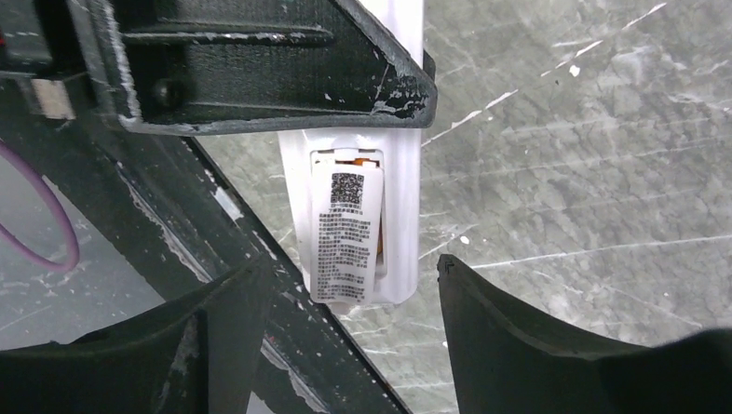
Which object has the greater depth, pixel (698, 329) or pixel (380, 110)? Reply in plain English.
Pixel (698, 329), it's more distant.

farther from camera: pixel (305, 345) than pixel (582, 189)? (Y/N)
Y

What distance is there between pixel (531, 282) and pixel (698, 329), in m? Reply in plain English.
They're about 0.150 m apart.

